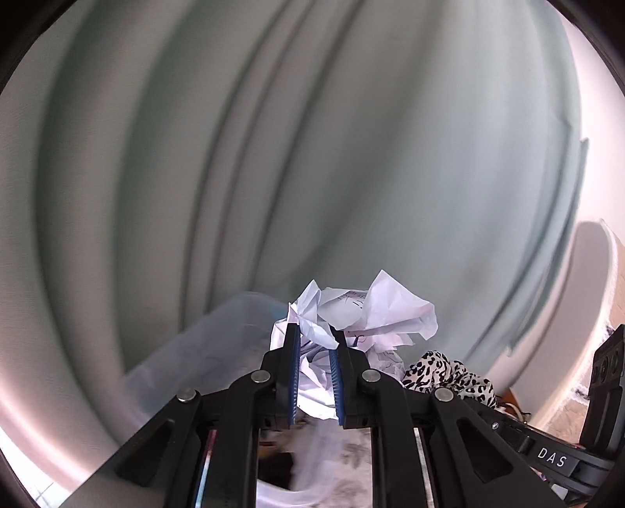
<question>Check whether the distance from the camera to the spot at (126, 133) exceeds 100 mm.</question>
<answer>Yes.</answer>
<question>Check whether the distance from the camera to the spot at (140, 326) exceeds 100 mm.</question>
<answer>Yes.</answer>
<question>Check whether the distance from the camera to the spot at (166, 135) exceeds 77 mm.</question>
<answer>Yes.</answer>
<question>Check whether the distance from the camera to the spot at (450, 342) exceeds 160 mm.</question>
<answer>Yes.</answer>
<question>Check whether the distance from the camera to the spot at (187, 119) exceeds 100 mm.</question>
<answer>Yes.</answer>
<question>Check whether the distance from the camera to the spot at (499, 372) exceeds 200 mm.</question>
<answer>Yes.</answer>
